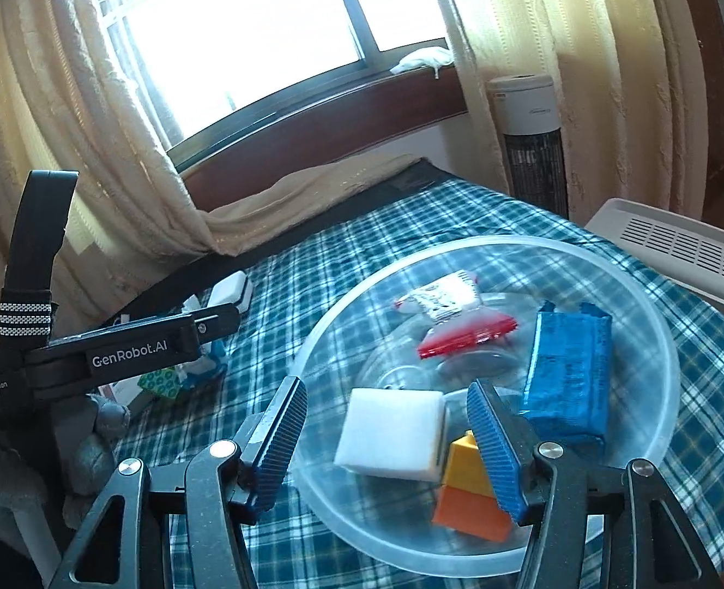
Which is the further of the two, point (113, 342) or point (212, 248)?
point (212, 248)

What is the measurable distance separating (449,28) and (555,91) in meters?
0.224

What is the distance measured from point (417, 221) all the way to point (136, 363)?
0.331m

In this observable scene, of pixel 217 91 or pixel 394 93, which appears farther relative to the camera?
pixel 217 91

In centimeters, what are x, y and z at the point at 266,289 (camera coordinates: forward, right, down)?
(39.9, -11.6, -0.7)

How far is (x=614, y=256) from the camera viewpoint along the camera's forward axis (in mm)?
211

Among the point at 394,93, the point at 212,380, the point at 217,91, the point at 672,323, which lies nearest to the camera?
the point at 672,323

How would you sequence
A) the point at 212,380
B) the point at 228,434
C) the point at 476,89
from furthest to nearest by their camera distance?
the point at 476,89 > the point at 212,380 > the point at 228,434

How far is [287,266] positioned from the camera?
42.2 centimetres

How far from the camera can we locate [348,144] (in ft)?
1.879

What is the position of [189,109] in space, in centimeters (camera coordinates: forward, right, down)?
(59.2, -38.9, -40.4)

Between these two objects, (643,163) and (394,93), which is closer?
(394,93)

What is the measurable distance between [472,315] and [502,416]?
0.121 metres

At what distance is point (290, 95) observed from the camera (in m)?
0.605

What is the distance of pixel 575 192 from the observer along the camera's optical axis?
0.686 meters

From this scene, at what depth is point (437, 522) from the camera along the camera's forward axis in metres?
0.114

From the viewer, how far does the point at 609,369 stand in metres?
0.137

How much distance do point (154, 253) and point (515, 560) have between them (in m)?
0.617

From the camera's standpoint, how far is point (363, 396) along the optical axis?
179mm

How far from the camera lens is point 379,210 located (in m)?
0.453

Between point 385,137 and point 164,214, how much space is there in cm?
41.2

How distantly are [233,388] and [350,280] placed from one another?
0.501ft

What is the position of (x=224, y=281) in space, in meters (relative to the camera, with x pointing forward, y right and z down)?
(0.395, -0.171, -0.016)
